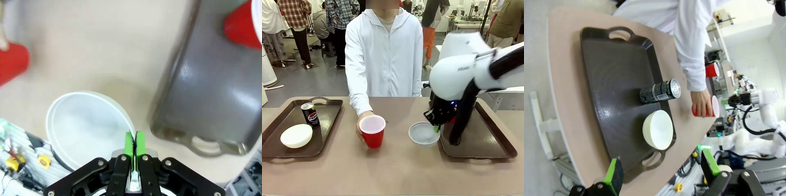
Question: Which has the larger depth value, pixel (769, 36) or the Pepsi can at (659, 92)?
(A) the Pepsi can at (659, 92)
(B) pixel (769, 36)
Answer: B

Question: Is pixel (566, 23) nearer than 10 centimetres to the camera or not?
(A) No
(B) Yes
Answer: A

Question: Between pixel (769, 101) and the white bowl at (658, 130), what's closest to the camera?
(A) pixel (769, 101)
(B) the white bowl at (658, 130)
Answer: B

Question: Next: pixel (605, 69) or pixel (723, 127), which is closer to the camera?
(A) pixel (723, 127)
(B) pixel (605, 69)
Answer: B

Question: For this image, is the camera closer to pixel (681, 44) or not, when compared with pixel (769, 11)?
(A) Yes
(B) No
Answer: A

